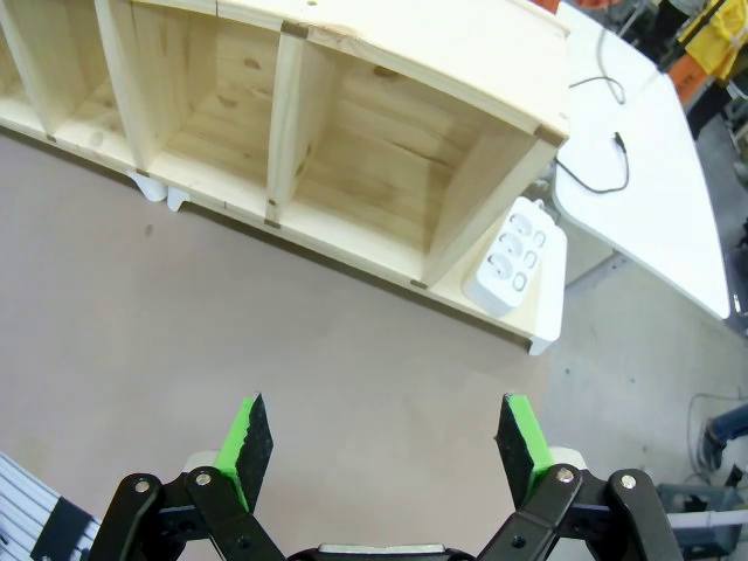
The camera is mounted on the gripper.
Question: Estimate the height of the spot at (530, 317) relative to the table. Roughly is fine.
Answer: 5 cm

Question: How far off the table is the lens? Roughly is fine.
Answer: 50 cm

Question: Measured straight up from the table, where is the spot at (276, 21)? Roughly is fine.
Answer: 33 cm

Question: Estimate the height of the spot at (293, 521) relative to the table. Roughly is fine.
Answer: 0 cm

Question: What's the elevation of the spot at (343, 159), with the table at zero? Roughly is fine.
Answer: 7 cm

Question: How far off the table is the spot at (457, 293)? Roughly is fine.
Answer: 5 cm

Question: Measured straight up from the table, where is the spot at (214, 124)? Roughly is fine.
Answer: 7 cm

